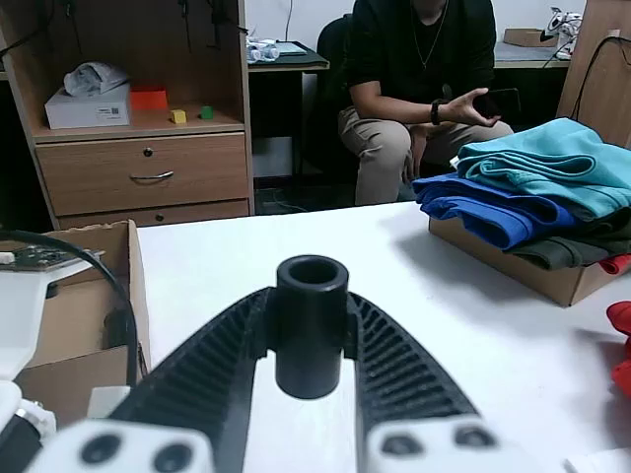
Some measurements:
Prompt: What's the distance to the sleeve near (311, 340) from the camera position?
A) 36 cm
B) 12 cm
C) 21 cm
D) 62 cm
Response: B) 12 cm

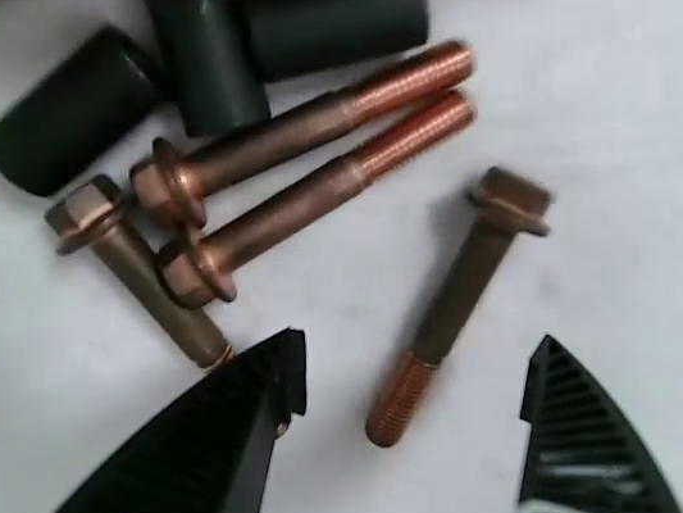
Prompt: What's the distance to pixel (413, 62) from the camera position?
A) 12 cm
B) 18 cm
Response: A) 12 cm

